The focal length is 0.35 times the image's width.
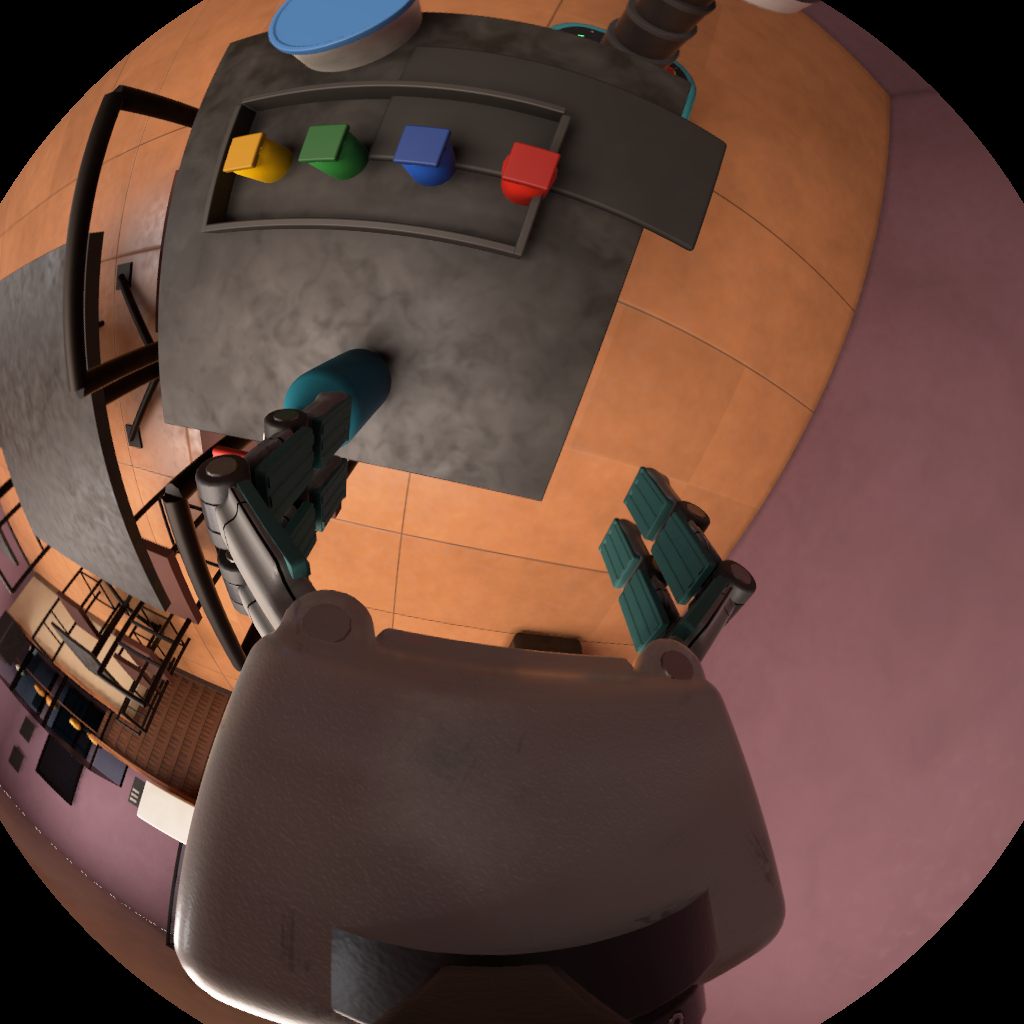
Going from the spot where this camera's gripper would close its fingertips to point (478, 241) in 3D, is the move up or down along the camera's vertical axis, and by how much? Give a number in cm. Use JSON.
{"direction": "up", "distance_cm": 19.2}

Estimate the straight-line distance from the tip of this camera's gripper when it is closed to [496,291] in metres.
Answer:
0.213

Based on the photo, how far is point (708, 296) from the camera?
958 millimetres

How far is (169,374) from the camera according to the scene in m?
0.266

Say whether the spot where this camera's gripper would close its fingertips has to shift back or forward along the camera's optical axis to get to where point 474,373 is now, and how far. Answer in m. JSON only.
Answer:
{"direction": "forward", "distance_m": 0.164}

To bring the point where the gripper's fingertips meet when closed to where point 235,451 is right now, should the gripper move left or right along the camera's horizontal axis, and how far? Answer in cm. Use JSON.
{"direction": "left", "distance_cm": 12.3}

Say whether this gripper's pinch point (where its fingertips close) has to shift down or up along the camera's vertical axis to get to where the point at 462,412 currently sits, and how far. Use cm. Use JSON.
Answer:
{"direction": "up", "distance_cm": 8.1}

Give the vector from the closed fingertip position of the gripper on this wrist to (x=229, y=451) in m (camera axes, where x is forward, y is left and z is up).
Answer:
(-0.014, 0.126, 0.015)

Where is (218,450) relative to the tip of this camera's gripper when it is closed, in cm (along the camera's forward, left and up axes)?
(-1.5, 13.3, 1.6)

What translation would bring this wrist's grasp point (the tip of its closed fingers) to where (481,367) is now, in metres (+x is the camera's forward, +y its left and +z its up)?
(0.161, 0.018, 0.117)

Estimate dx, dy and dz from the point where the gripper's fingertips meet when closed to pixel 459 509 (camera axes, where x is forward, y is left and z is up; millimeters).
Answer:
(1270, 199, -4)

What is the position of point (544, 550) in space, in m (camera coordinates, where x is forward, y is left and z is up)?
(1.559, -0.142, -0.168)

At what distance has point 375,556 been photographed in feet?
5.060

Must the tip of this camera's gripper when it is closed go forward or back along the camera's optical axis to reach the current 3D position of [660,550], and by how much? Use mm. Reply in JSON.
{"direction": "back", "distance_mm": 26}

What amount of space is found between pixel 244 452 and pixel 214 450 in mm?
18

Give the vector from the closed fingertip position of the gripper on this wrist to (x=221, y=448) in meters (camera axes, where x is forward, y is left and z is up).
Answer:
(-0.014, 0.132, 0.017)

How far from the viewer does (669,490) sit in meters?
0.131

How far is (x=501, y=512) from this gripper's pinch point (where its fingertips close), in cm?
128.7
